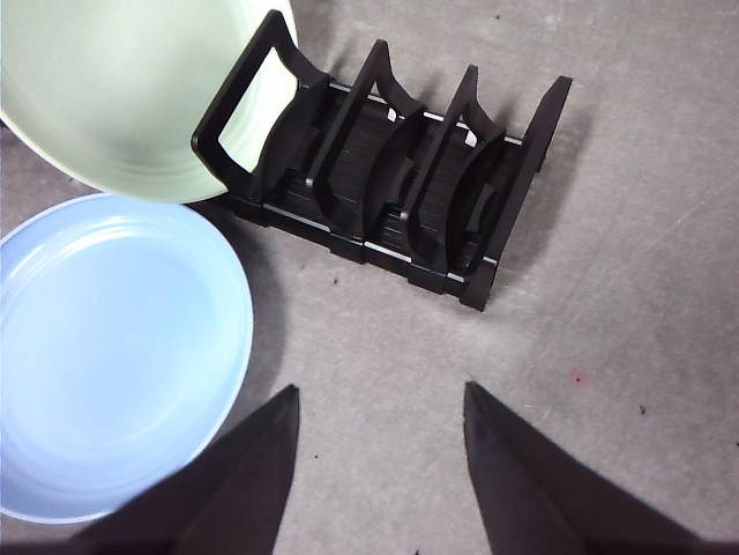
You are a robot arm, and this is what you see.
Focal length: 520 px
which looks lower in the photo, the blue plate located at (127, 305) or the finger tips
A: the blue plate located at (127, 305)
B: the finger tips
B
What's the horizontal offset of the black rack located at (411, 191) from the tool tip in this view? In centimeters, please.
right 1.6 centimetres
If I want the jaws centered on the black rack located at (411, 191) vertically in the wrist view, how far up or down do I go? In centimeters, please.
up 1.6 centimetres
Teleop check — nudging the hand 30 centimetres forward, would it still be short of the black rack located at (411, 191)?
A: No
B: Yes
A
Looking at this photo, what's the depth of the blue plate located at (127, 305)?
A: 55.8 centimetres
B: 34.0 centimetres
B
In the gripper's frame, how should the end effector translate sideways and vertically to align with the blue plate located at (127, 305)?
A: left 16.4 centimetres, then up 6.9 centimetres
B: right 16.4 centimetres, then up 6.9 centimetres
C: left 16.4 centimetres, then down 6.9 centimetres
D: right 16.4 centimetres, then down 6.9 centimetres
C
